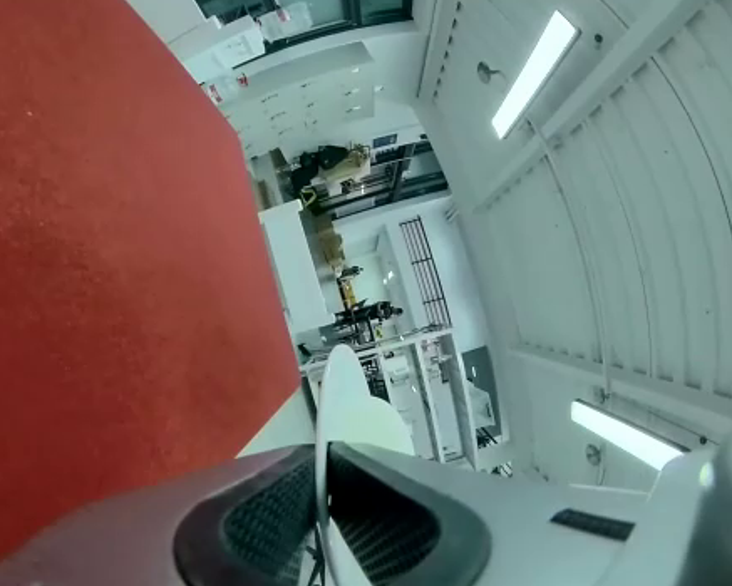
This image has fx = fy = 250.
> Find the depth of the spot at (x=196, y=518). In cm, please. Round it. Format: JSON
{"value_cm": 4}
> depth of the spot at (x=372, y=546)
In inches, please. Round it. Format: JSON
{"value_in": 3}
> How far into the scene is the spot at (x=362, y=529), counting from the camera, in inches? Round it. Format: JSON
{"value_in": 3}
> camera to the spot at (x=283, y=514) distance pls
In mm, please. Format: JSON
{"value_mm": 66}
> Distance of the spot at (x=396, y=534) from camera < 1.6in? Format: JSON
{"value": false}
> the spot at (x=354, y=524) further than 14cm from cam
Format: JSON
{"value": false}
